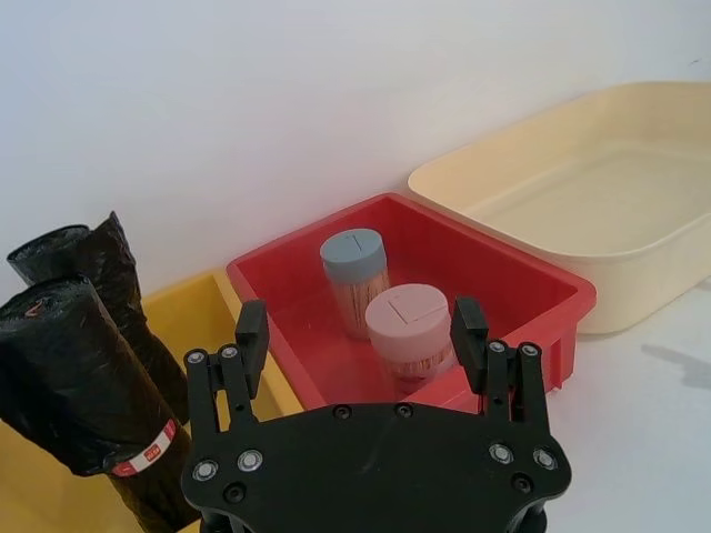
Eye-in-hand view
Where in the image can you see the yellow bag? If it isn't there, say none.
none
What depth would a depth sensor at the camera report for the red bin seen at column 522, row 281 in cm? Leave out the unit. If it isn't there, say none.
32.5
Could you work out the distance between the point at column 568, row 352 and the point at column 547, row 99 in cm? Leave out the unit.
39.6
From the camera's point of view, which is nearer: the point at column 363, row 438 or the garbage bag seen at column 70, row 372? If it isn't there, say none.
point at column 363, row 438
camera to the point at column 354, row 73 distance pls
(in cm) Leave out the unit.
42.9
